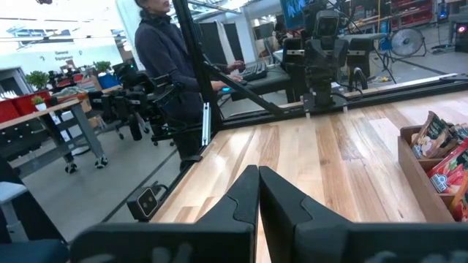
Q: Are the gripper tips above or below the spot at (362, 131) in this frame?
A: below
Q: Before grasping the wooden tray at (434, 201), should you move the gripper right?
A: yes
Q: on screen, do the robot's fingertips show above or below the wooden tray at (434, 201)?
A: above
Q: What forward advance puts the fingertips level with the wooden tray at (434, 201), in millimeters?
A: 130 mm
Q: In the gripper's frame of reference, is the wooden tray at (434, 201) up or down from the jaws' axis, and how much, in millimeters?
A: down: 113 mm
